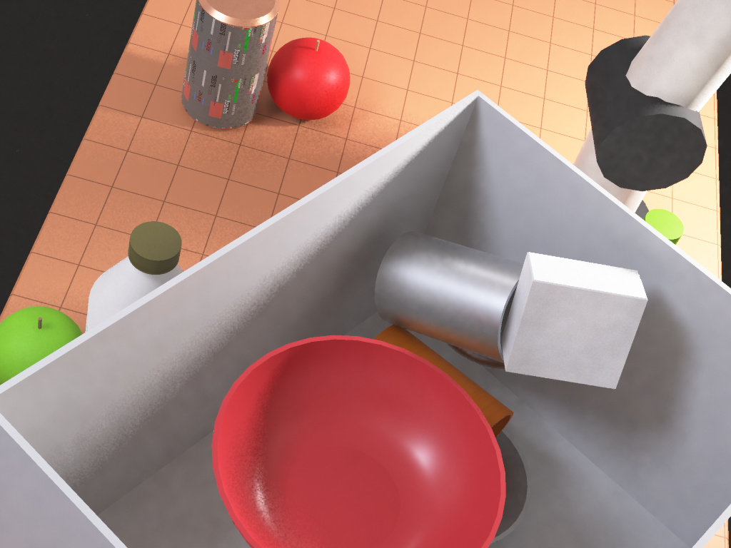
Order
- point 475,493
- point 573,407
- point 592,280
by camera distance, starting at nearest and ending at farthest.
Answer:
point 475,493, point 592,280, point 573,407

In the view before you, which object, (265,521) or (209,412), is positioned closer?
(265,521)

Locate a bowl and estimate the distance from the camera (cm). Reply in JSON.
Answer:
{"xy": [355, 451], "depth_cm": 76.4}

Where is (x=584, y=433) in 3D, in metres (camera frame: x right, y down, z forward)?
(0.162, 0.118, 0.952)

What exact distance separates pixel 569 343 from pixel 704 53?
26.4 centimetres

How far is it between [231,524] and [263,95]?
0.43 meters

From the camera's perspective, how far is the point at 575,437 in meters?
0.96

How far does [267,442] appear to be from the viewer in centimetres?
74.4

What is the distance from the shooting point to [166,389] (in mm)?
792

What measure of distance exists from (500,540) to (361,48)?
0.51 metres

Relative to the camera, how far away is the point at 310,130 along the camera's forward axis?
1123mm

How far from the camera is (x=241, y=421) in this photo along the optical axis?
728mm

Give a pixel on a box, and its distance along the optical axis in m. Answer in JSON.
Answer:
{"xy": [572, 320], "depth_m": 0.788}

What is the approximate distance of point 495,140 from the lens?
0.87 m

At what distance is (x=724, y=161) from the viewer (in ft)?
8.55

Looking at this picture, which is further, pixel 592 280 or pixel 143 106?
pixel 143 106

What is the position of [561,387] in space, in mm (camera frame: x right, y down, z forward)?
(144, 83, 944)

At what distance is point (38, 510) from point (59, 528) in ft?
0.05

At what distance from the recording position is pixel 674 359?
853 mm
